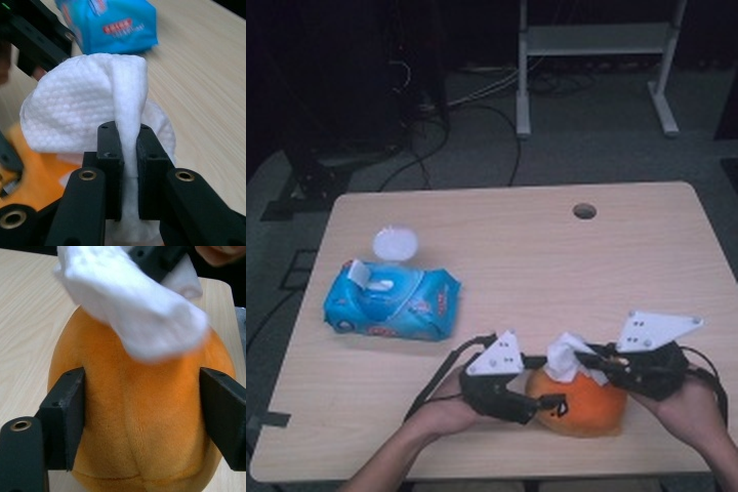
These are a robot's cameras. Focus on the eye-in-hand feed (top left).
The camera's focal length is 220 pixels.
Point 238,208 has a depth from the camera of 0.230 metres.
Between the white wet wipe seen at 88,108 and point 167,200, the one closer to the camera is point 167,200.
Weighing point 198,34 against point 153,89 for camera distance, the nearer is point 153,89.
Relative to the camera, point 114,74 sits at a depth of 0.094 metres.
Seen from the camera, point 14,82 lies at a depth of 0.285 metres.
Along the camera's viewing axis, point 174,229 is 0.066 metres out.
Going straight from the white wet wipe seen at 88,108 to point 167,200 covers 0.051 metres.
